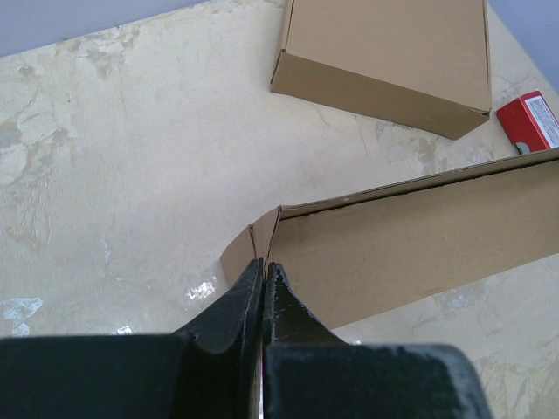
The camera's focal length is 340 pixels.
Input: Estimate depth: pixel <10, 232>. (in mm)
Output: 307 millimetres.
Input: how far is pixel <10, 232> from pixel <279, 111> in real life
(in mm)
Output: 298 millimetres.
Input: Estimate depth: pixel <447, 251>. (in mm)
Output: 204 millimetres.
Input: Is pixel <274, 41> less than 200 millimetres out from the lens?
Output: No.
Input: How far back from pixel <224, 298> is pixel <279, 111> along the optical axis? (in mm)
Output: 308 millimetres.
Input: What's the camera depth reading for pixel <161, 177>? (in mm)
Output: 353 millimetres.
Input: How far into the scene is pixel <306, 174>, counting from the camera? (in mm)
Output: 393 millimetres.
